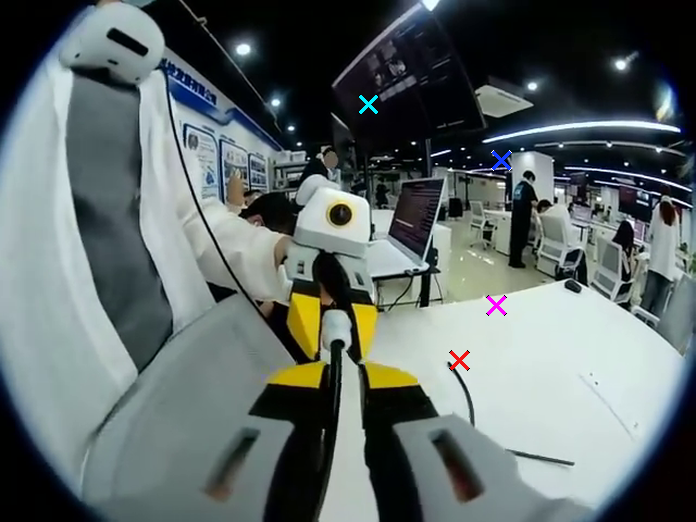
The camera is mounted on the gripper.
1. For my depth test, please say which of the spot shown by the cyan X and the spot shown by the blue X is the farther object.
The spot shown by the blue X.
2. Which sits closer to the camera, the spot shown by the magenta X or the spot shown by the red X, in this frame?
The spot shown by the red X.
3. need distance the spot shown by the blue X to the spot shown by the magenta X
Approx. 6.07 meters.
